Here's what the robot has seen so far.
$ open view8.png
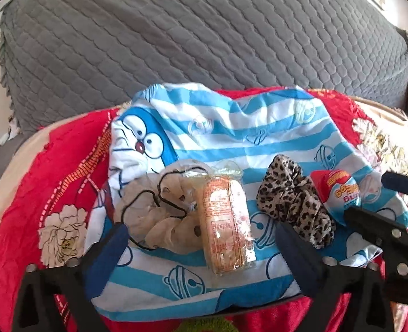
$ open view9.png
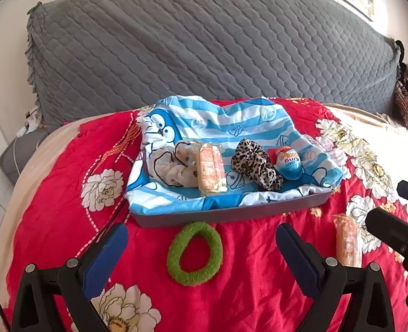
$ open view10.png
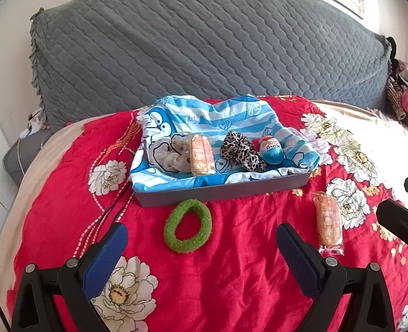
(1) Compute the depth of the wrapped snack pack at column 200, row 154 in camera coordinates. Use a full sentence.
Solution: The wrapped snack pack at column 200, row 154 sits 302 mm from the camera.
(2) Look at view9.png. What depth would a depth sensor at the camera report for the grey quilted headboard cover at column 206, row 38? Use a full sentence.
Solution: The grey quilted headboard cover at column 206, row 38 lies at roughly 479 mm from the camera.
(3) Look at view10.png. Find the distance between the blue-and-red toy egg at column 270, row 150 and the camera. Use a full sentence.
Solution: Along the camera's viewing axis, the blue-and-red toy egg at column 270, row 150 is 306 mm out.
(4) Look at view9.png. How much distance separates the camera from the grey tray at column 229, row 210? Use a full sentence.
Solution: In camera coordinates, the grey tray at column 229, row 210 has a depth of 219 mm.
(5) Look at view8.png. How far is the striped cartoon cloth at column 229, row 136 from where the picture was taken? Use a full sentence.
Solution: The distance between the lens and the striped cartoon cloth at column 229, row 136 is 242 mm.
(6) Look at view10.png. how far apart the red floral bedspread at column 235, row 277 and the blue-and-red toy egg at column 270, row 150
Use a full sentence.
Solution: The distance separating the red floral bedspread at column 235, row 277 and the blue-and-red toy egg at column 270, row 150 is roughly 220 mm.
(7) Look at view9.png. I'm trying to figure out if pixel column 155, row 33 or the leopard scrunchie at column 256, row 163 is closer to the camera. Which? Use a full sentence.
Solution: In the depth comparison of pixel column 155, row 33 and the leopard scrunchie at column 256, row 163, the closer one is the leopard scrunchie at column 256, row 163.
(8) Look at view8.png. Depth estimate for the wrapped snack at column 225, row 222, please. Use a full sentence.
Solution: The depth of the wrapped snack at column 225, row 222 is 128 mm.
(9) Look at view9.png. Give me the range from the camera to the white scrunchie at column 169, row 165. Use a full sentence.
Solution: The white scrunchie at column 169, row 165 is at a depth of 270 mm.
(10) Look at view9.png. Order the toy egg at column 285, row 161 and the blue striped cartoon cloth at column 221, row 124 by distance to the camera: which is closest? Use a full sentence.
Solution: From the camera's viewpoint, the closer of the toy egg at column 285, row 161 and the blue striped cartoon cloth at column 221, row 124 is the toy egg.
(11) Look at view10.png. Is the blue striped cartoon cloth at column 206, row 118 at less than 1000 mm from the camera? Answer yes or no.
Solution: yes
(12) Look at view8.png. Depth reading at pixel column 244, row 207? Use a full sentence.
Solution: From the look of it, pixel column 244, row 207 is 141 mm from the camera.
